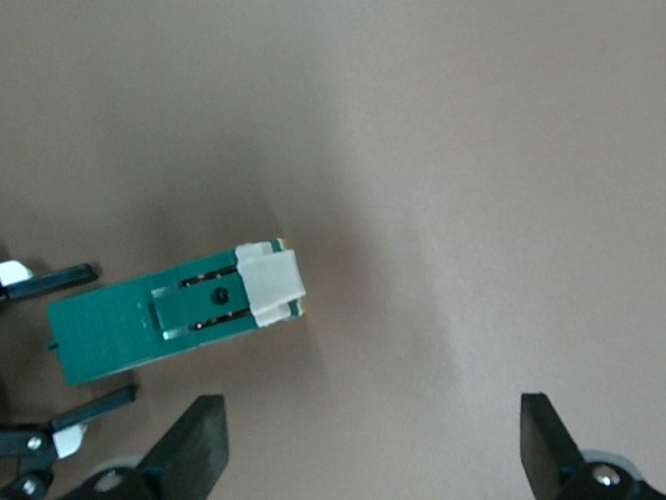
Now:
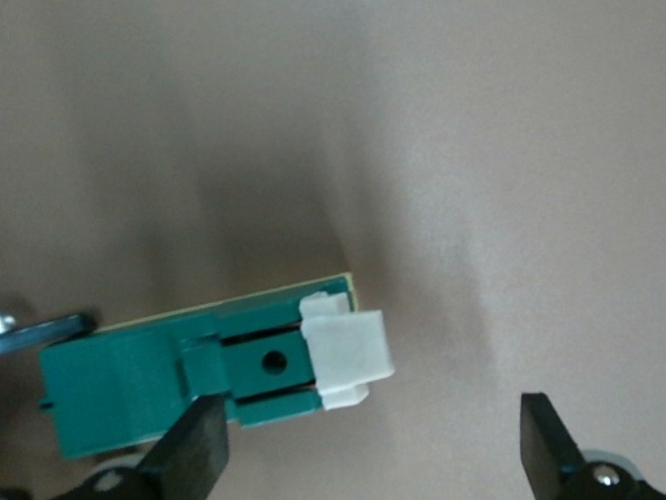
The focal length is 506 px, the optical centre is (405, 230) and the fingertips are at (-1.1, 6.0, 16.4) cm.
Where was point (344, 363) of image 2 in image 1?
[269, 290]
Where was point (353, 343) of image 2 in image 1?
[274, 274]
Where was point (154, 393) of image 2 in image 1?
[135, 331]
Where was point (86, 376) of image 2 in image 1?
[84, 320]
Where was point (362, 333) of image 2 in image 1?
[280, 266]
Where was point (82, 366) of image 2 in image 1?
[81, 312]
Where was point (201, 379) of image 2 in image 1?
[168, 315]
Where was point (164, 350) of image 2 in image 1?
[141, 296]
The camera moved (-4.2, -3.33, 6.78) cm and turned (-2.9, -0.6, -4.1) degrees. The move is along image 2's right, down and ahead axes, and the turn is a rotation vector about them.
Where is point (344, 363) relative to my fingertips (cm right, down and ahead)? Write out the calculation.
Same point in image 1: (269, 290)
Lens distortion: small
With the camera's turn undone = (269, 290) rotated by (2.9, 0.6, 4.1) degrees = (272, 254)
Parallax in y = 254 - 363 = -109 px
Pixels from centre = 254 - 230 = 24 px
Depth = (focal length · move down - pixels from centre · move ahead) / parallax = (506 · (-3.33) - 24 · 6.78) / (-109) = (-1684.98 - 162.72) / (-109) = -1847.7 / (-109) = 17.0 cm
Right of the camera = (x - centre x) · depth / focal length = (344 - 405) · 17.0 / 506 = -2.0 cm
Down from the camera = (y - centre y) · depth / focal length = (363 - 230) · 17.0 / 506 = 4.5 cm
Offset = (right, down, depth) - fingertips = (-2.0, 4.5, 17.0) - (-1.1, 6.0, 16.4) = (-0.9, -1.5, 0.6) cm
Between the fingers? maybe
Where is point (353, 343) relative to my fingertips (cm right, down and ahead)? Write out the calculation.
Same point in image 1: (274, 274)
Lens distortion: small
With the camera's turn undone = (274, 274) rotated by (2.9, 0.6, 4.1) degrees = (278, 239)
Parallax in y = 239 - 343 = -104 px
Pixels from centre = 239 - 230 = 9 px
Depth = (focal length · move down - pixels from centre · move ahead) / parallax = (506 · (-3.33) - 9 · 6.78) / (-104) = (-1684.98 - 61.02) / (-104) = -1746 / (-104) = 16.8 cm
Right of the camera = (x - centre x) · depth / focal length = (353 - 405) · 16.8 / 506 = -1.7 cm
Down from the camera = (y - centre y) · depth / focal length = (343 - 230) · 16.8 / 506 = 3.8 cm
Offset = (right, down, depth) - fingertips = (-1.7, 3.8, 16.8) - (-1.1, 6.0, 16.4) = (-0.6, -2.2, 0.4) cm
Between the fingers? no
